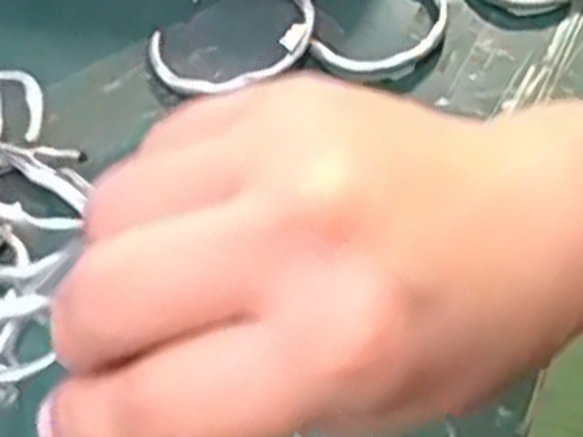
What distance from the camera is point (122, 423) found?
0.193 meters

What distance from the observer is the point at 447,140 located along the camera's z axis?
213 millimetres

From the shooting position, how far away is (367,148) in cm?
19.8

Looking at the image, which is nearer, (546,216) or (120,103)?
(546,216)

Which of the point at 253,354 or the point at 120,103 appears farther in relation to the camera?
the point at 120,103

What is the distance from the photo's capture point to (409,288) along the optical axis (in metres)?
0.184

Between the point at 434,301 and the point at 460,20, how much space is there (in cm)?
24.3

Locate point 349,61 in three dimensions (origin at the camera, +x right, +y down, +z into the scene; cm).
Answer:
(2.2, -6.0, 39.3)

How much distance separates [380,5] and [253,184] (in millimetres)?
241

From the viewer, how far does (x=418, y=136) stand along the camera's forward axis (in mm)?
207

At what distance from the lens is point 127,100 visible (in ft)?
1.276

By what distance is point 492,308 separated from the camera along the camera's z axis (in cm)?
19.7

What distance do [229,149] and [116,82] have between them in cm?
20.5

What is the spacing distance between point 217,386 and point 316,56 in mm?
229

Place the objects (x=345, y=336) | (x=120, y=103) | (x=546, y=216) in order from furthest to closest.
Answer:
1. (x=120, y=103)
2. (x=546, y=216)
3. (x=345, y=336)

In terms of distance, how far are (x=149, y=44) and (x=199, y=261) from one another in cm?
22.9

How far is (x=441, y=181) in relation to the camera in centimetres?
19.9

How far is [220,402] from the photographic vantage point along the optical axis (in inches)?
7.31

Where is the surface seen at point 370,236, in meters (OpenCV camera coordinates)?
(0.014, 0.003, 0.185)

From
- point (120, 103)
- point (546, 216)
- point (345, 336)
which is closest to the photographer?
point (345, 336)

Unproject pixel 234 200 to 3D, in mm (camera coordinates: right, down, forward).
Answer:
(-10, -3, 191)

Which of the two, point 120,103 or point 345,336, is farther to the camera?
point 120,103

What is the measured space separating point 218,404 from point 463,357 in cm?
4.7
